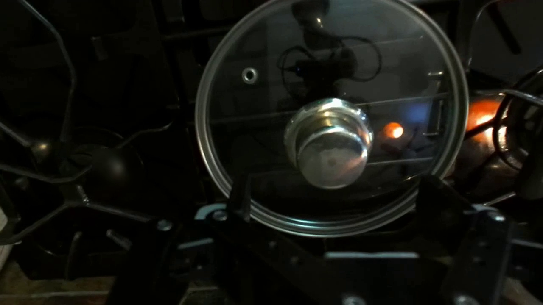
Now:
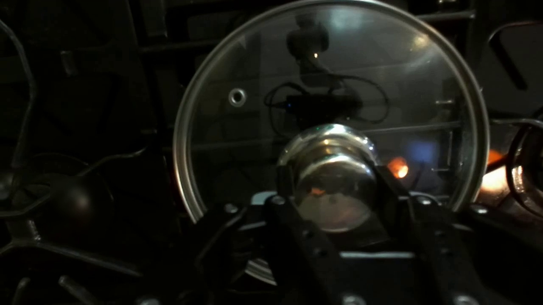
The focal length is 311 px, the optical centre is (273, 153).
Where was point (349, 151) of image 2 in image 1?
[345, 122]
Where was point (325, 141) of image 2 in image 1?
[325, 113]
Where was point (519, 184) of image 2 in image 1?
[503, 143]
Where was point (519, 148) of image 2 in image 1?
[505, 111]
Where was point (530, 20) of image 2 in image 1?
out of view
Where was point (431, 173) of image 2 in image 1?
[422, 136]
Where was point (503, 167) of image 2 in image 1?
[490, 129]
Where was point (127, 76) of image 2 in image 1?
[151, 58]
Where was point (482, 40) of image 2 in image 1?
[472, 15]
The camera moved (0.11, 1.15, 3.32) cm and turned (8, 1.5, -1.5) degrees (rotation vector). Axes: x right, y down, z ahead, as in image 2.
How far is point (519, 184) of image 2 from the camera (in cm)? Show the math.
Match in image 1: (503, 143)
Lens distortion: small
Without the rotation = (503, 143) rotated by (-8, -1.5, 1.5) degrees = (492, 192)
Disparity in x = 492 - 519 = -27 px
Pixels from centre = 492 - 273 = 219 px
Depth = (focal length * move right - pixels from centre * move ahead) / disparity = (311 * 0.11 - 219 * 3.32) / (-27) = (34.21 - 727.08) / (-27) = -692.87 / (-27) = 25.7 cm
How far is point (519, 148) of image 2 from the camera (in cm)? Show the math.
Match in image 1: (505, 111)
Lens distortion: small
Without the rotation = (505, 111) rotated by (-8, -1.5, 1.5) degrees = (491, 161)
Disparity in x = 491 - 519 = -28 px
Pixels from centre = 491 - 273 = 218 px
Depth = (focal length * move right - pixels from centre * move ahead) / disparity = (311 * 0.11 - 218 * 3.32) / (-28) = (34.21 - 723.76) / (-28) = -689.55 / (-28) = 24.6 cm
